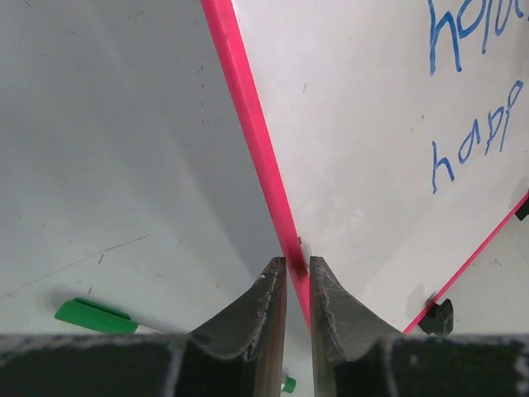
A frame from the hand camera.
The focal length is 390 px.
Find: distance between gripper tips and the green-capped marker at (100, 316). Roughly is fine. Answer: 16 cm
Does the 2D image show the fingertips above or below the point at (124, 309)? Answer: above
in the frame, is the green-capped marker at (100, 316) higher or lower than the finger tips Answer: lower
